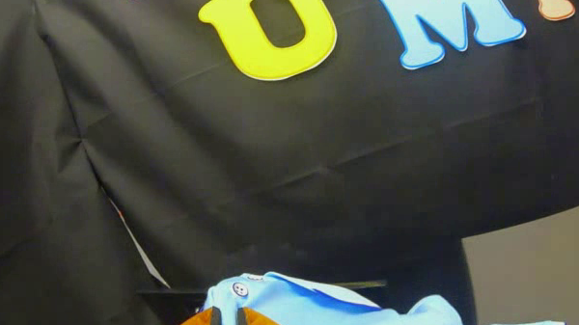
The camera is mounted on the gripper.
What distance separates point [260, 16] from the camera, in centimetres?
75.5 cm
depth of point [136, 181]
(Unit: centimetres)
82.2 cm
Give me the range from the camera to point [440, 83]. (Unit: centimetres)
71.9 cm
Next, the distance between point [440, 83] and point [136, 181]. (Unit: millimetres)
878 mm
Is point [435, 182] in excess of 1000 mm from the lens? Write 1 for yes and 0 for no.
0
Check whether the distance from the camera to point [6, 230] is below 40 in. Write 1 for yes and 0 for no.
1
